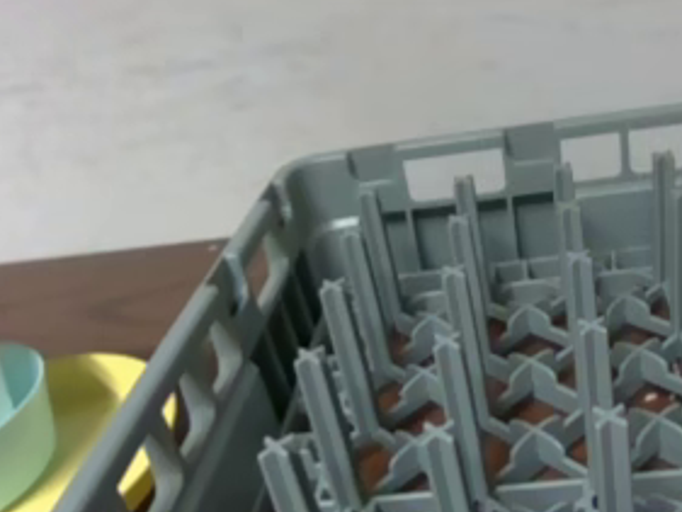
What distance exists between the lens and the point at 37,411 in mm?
409

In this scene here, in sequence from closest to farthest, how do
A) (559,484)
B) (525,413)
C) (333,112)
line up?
(559,484), (525,413), (333,112)

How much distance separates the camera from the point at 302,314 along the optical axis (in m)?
0.444

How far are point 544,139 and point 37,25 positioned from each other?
387 mm

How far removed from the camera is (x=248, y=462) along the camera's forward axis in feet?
1.137

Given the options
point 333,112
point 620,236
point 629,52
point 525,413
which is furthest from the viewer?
point 333,112

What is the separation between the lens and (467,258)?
44.8cm

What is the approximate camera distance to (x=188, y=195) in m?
0.665

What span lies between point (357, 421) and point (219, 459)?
0.073 m

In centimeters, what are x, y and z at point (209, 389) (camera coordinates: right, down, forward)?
(-5.3, 5.6, 33.7)

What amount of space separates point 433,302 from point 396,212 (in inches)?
2.41

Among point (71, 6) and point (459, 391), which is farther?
point (71, 6)

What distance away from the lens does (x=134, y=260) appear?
0.672m

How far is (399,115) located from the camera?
0.597 metres

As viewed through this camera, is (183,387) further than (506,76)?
No

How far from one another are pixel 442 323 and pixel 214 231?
28.9cm

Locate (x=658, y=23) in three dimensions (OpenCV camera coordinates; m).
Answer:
(0.220, -0.162, 0.530)

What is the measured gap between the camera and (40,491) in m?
0.407

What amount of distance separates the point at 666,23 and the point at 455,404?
1.136ft

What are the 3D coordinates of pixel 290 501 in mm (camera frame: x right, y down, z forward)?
(-16, 79, 255)

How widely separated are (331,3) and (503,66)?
128 mm

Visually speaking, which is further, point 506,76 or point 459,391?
point 506,76

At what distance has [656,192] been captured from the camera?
43.3 cm
